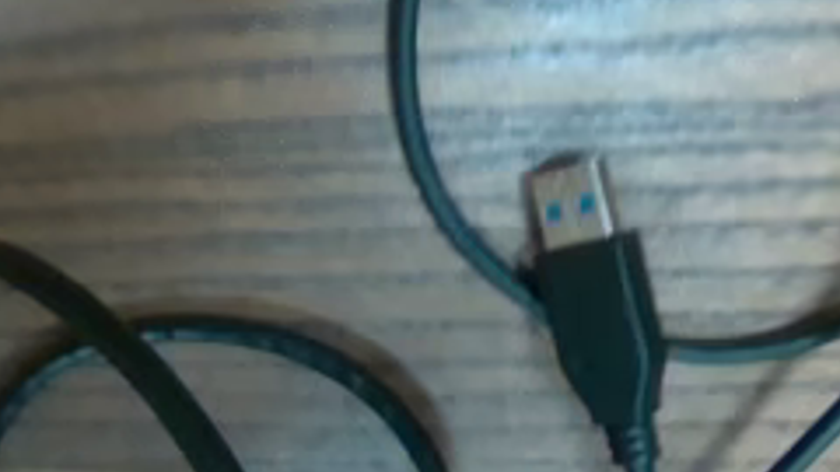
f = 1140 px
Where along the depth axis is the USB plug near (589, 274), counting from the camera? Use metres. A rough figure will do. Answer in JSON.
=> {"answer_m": 0.18}
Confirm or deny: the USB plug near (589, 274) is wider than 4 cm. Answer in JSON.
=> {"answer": false}
